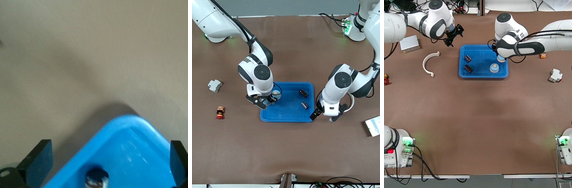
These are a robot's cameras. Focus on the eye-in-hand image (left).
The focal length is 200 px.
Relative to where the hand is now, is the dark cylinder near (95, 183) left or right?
Left.
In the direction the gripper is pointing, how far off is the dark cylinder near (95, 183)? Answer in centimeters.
5.5 cm.
